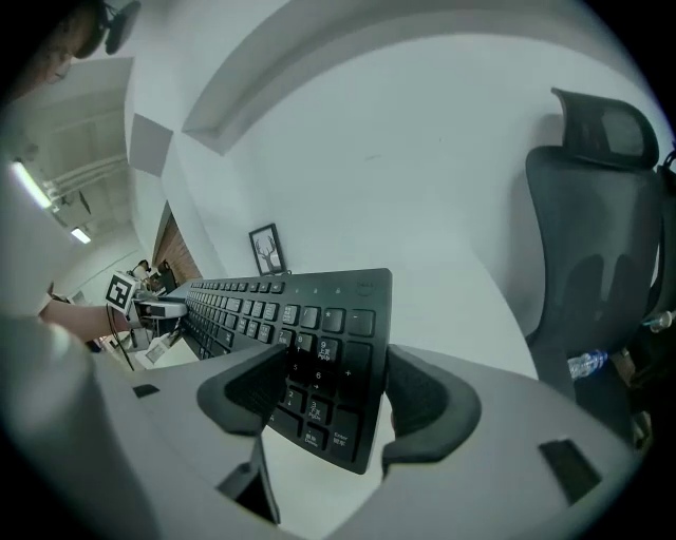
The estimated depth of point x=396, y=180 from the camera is 37 cm.
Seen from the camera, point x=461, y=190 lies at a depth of 31 cm.
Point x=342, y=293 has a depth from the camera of 11 cm.
